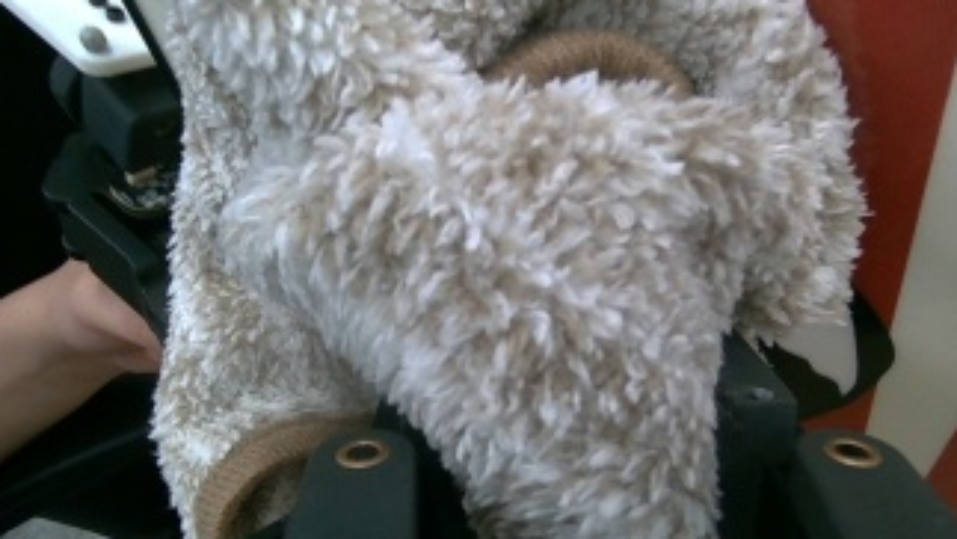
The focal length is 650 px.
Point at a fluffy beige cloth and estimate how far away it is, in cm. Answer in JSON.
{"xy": [481, 250], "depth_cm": 7.3}
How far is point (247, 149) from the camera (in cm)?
8.8
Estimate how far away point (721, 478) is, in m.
0.078
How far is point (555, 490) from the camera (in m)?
0.074
